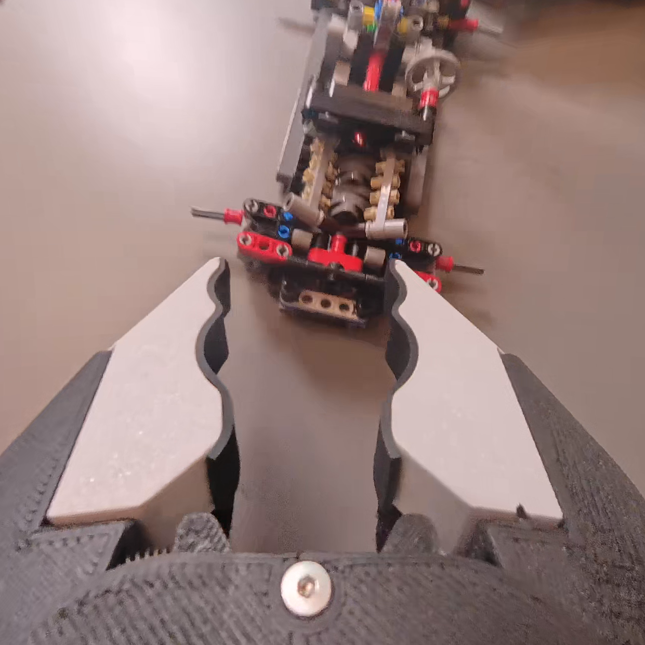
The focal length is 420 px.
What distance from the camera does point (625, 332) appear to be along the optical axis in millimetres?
213

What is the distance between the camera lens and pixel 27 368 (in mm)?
171

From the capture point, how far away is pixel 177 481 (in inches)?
2.62

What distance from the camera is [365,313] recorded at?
0.584ft

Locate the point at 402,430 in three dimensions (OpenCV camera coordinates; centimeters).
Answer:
(1.4, 1.9, 7.7)

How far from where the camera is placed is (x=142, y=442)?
2.84 inches

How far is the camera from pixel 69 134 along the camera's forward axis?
20.2 cm

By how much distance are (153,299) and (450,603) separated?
16.9cm

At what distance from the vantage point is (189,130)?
0.211 meters

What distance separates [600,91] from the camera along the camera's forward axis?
0.836 feet

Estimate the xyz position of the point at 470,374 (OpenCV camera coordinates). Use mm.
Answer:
(30, 11, 89)

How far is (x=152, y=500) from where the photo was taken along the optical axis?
0.210 ft

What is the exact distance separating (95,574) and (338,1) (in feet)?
0.887

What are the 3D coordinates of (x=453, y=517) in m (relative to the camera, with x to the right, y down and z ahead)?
(0.020, 0.030, 0.066)
